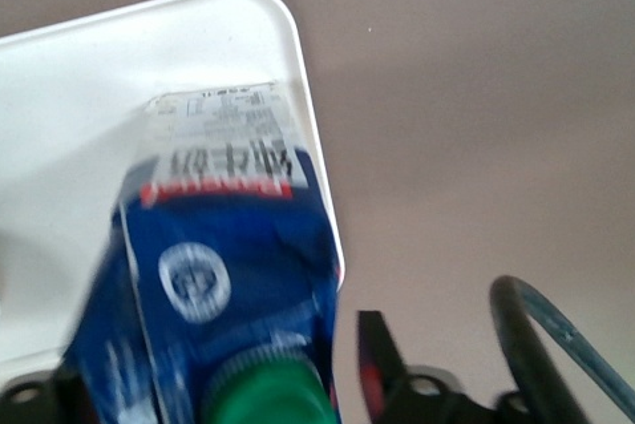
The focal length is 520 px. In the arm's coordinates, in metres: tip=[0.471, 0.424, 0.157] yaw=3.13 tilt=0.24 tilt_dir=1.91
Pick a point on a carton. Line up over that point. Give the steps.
Carton: at (222, 368)
Going straight down, the gripper lands at: (229, 155)
Offset right in the picture ≈ -0.004 m
Offset up in the picture ≈ 0.026 m, ignoring height (the point only appears below the landing spot because of the viewpoint)
Picture right, in the arm's axes = (cos(yaw), sin(yaw)) = (cos(3.13), sin(3.13)) = (-1.000, 0.012)
Picture up, in the arm's axes = (-sin(yaw), cos(yaw)) = (-0.012, -1.000)
Move = offset right * picture right + offset up * picture up = -0.004 * (-1.000, 0.012) + 0.026 * (-0.012, -1.000) = (0.004, -0.026) m
New position = tip + move = (0.471, 0.424) + (0.004, -0.026) = (0.475, 0.398) m
Length of the move = sqrt(0.004^2 + (-0.026)^2) = 0.026 m
Already lined up (within 0.02 m)? 0.026 >= 0.02, so no
